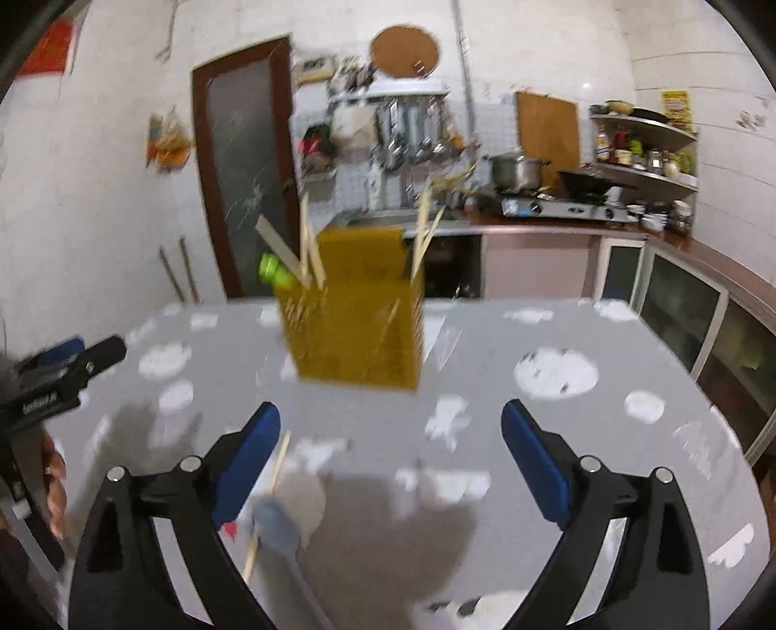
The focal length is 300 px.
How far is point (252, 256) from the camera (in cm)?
165.8
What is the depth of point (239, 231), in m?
1.575
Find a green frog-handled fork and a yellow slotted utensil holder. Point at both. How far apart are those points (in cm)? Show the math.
Green frog-handled fork: pixel (272, 272), depth ~ 29.3 cm
Yellow slotted utensil holder: pixel (359, 335), depth ~ 30.7 cm
Difference across the image ~ 11.2 cm
Depth difference = 30.7 - 29.3 = 1.4 cm
Distance = sqrt(difference across the image**2 + depth difference**2) = sqrt(11.2**2 + 1.4**2) = 11.3 cm
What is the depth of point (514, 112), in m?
1.248
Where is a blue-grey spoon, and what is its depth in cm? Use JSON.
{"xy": [279, 528], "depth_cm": 18.4}
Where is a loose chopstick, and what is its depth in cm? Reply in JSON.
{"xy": [272, 490], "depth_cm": 21.9}
